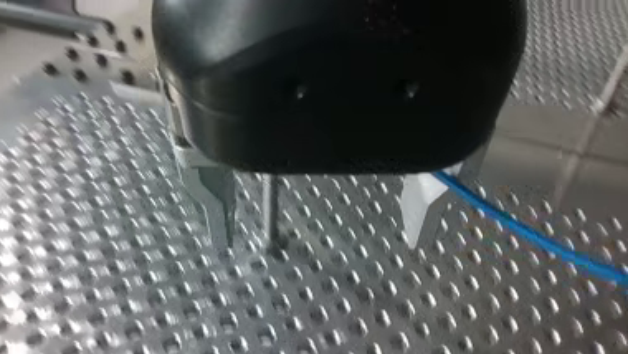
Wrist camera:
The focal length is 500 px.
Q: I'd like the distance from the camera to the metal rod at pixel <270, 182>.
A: Maybe 256 millimeters.
